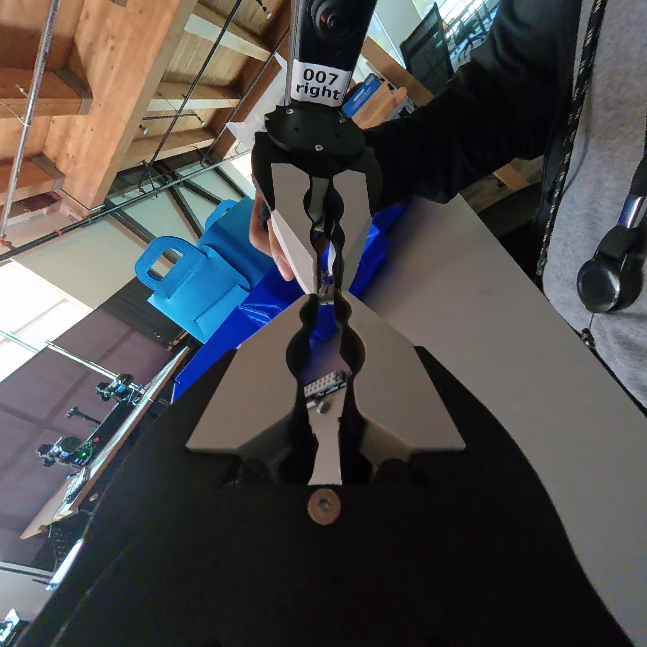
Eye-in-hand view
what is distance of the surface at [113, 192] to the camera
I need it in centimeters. about 470.2 centimeters
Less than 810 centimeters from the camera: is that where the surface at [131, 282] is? yes
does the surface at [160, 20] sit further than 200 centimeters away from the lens yes
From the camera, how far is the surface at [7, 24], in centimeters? about 230.2 centimeters
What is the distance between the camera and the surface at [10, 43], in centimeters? about 242.0 centimeters
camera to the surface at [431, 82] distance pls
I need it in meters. about 1.746 meters
